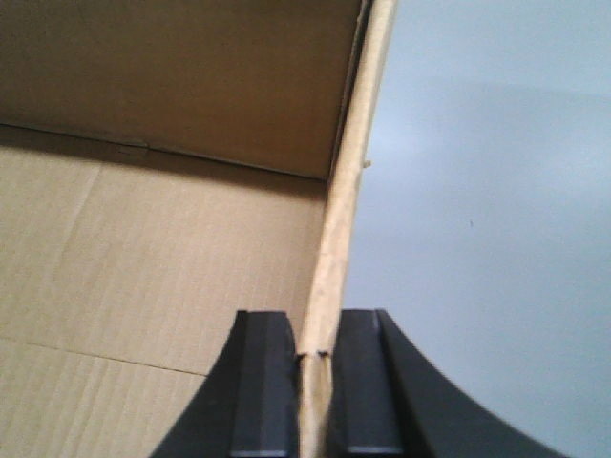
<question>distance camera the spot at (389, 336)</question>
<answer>97 millimetres</answer>
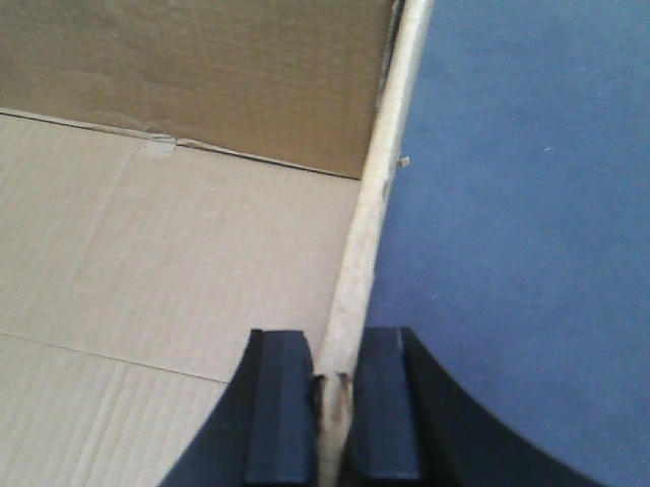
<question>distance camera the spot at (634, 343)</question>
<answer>453 millimetres</answer>
